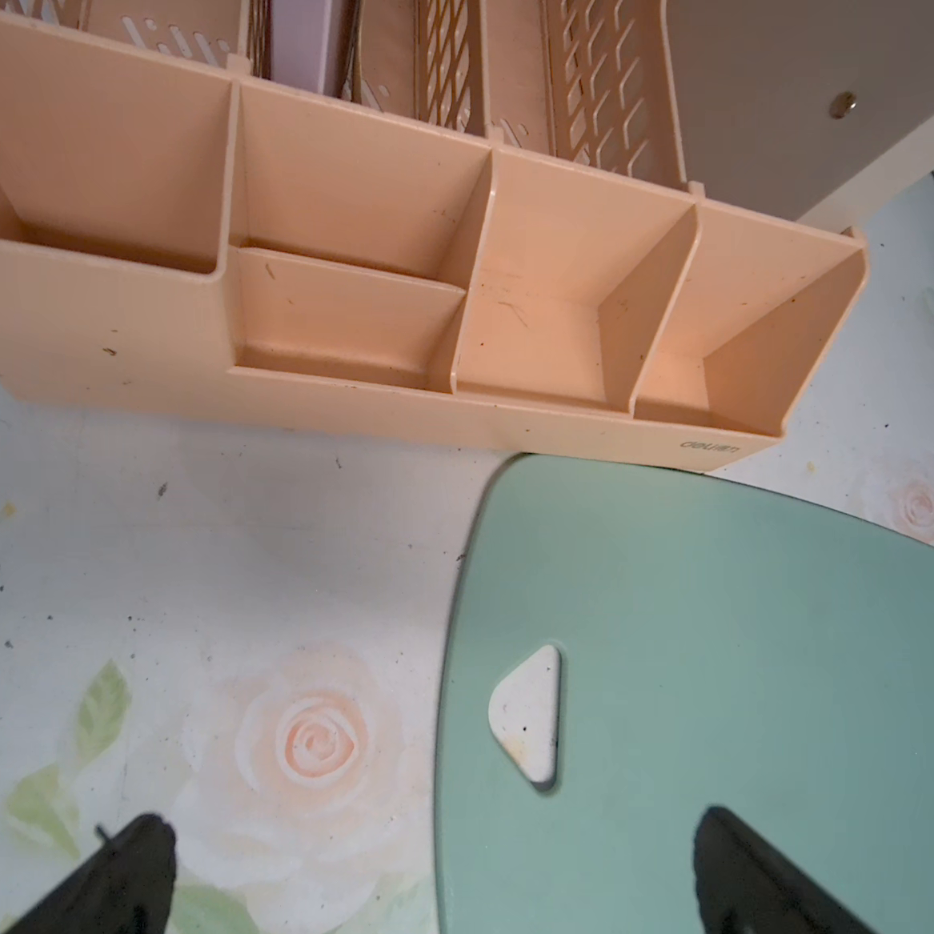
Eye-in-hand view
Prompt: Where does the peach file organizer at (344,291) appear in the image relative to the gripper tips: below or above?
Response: The peach file organizer at (344,291) appears above the gripper tips in the image.

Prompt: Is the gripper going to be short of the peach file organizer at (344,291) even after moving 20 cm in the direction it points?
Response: no

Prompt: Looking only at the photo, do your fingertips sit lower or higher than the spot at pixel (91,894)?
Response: In the photo, the fingertips appear higher than the spot at pixel (91,894).

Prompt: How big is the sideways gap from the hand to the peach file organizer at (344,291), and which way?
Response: About 33 mm to the left.

